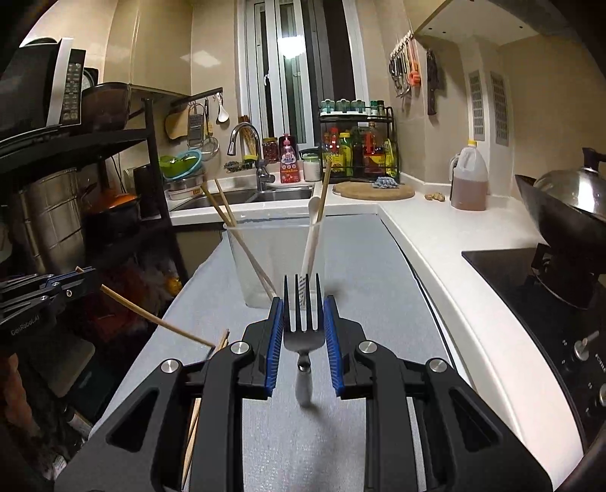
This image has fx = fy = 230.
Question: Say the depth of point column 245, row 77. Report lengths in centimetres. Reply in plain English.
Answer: Close to 115.1 cm.

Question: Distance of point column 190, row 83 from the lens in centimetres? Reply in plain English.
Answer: It's 107.1 cm away.

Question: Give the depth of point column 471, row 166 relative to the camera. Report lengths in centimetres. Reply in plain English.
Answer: Depth: 60.2 cm.

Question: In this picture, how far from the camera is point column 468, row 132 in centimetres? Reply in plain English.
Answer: About 68.3 cm from the camera.

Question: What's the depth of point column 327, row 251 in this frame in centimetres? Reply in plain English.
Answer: That's 57.1 cm.

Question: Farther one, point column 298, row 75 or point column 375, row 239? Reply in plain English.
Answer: Farther: point column 298, row 75

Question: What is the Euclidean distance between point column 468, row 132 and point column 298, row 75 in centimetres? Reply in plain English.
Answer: Looks like 102.2 cm.

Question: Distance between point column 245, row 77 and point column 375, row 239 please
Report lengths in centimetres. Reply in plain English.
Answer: Roughly 131.8 cm in a straight line.

